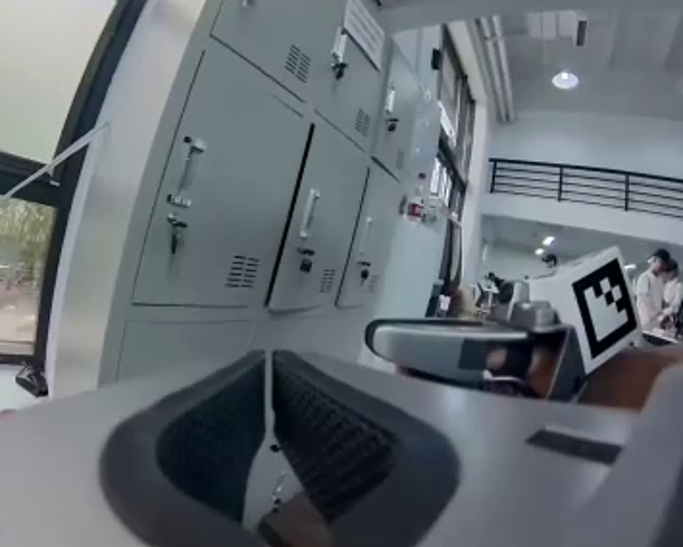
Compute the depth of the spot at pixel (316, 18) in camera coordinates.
49.9 cm
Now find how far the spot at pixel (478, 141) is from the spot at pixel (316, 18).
609.2 cm
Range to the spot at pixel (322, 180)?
64.9 cm
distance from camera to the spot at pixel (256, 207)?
51.6 cm
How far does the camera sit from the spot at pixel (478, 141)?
548.5 cm
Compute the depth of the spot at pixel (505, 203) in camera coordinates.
576.9 cm
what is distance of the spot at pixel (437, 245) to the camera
142.6 cm
